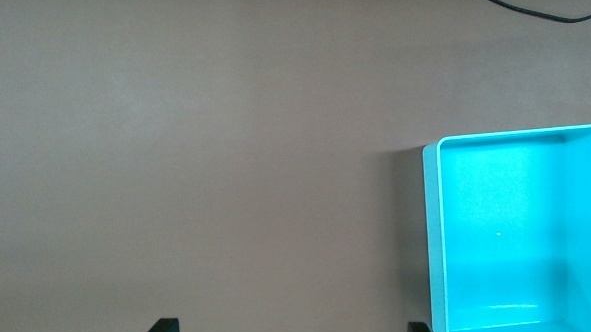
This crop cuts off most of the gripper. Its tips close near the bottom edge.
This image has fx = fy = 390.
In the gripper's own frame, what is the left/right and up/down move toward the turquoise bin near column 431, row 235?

right 17.4 cm, down 5.7 cm

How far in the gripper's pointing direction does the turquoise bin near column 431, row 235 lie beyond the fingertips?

39.7 cm

